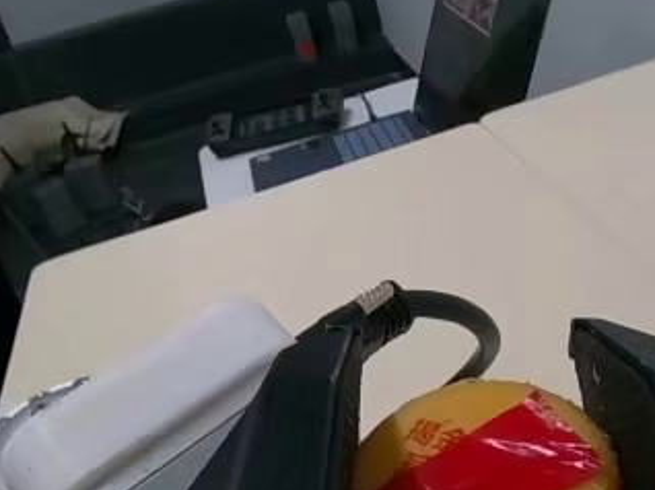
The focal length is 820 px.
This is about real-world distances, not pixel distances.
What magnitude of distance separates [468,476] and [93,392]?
0.284 feet

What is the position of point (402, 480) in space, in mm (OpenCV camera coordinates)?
(8, 23, 79)

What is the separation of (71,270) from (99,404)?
583mm

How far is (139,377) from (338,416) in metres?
0.08

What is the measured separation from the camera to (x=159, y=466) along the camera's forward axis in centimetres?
13.1

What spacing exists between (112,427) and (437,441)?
70mm

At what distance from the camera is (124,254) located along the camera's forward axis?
689mm

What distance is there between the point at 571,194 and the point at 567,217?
0.100ft

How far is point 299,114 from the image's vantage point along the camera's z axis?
109.8cm

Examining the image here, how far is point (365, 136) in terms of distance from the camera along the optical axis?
3.401 feet

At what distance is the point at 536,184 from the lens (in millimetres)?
591

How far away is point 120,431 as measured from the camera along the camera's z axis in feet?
0.44

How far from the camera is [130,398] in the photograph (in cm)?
13.9

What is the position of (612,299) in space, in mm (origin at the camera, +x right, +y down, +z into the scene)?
(163, 31, 451)

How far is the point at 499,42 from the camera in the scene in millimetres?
879

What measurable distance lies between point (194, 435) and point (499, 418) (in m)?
0.07

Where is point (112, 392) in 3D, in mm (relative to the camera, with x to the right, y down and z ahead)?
(-37, 26, 142)

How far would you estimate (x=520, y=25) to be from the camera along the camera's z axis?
0.84 meters
